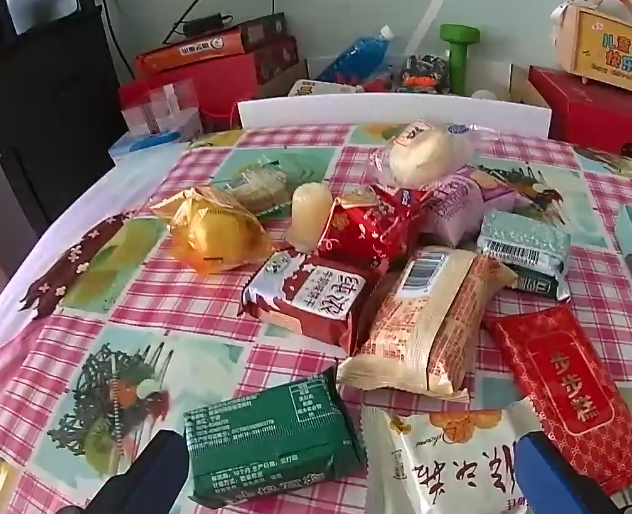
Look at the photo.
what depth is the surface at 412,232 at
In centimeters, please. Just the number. 23.3
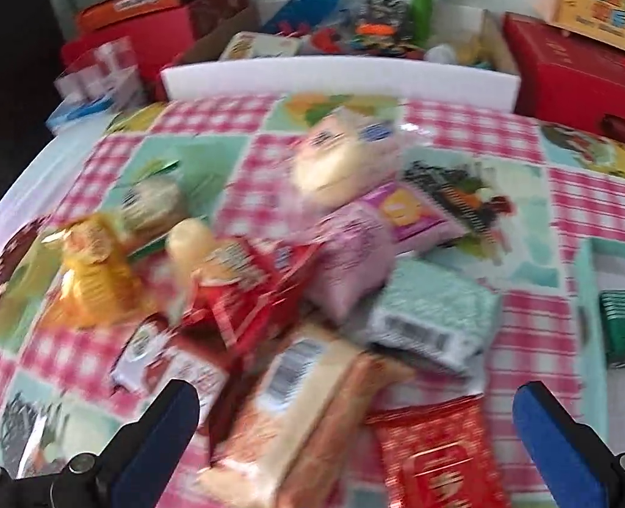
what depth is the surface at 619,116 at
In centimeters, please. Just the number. 32.4
